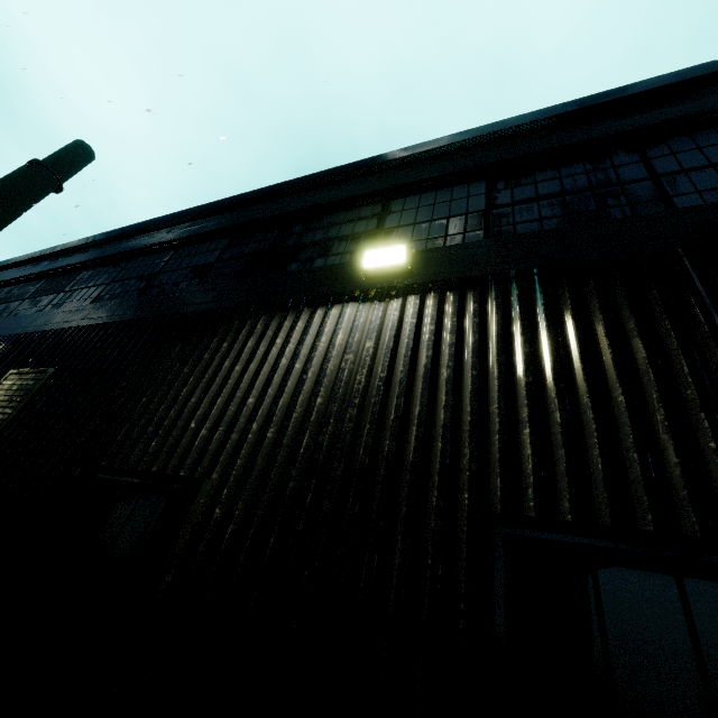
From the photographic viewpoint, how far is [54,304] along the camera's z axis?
6629 mm

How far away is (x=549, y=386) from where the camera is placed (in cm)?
222

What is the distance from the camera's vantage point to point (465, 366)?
2.53m

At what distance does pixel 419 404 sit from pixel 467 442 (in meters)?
0.42

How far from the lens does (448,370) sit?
2551 millimetres

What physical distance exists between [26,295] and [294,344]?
7788mm

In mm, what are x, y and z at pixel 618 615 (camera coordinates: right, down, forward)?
(1156, 1141, 1598)

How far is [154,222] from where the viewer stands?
679cm

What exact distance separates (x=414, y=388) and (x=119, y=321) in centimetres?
440

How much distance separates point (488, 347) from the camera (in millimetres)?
2561

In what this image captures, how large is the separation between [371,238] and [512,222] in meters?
1.56

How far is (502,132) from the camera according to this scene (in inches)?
173

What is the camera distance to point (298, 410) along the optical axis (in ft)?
9.16

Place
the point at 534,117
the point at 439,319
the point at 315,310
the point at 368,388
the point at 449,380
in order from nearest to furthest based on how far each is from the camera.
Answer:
the point at 449,380 → the point at 368,388 → the point at 439,319 → the point at 315,310 → the point at 534,117

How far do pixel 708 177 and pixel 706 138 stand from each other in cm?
70

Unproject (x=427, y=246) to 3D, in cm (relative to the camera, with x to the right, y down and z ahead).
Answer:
(74, -120, 383)

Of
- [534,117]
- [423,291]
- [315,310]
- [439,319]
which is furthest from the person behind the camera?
[534,117]

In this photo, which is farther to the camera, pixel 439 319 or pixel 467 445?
pixel 439 319

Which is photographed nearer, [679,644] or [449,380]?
[679,644]

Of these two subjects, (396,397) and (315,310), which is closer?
(396,397)

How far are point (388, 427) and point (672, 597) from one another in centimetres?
156

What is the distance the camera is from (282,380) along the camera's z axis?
10.1ft

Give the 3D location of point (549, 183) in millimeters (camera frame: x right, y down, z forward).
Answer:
(2015, -1861, 3805)
